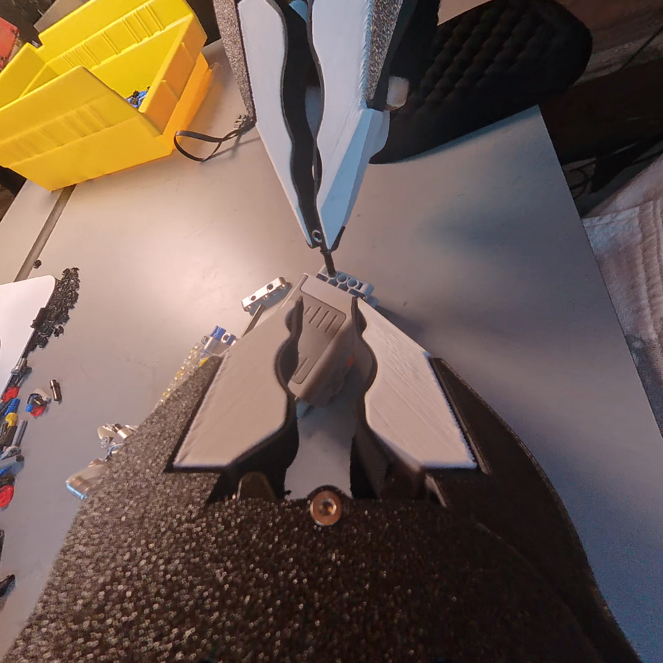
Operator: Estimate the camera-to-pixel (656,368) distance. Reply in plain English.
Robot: Close to 140 millimeters.
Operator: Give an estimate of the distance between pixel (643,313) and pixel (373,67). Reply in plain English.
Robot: I'd say 180 millimeters.
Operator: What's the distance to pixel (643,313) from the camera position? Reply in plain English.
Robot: The camera is 148 millimeters from pixel (643,313).
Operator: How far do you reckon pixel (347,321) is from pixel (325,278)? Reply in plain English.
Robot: My estimate is 39 millimeters.
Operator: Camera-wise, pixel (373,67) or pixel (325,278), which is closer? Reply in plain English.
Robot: Going with pixel (373,67).
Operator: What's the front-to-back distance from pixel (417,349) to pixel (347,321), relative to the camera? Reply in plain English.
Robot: 54 millimeters behind.
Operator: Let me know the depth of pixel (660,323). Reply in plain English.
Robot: Pixel (660,323) sits about 142 millimeters away.
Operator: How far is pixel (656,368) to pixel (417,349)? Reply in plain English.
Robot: The distance is about 140 millimeters.
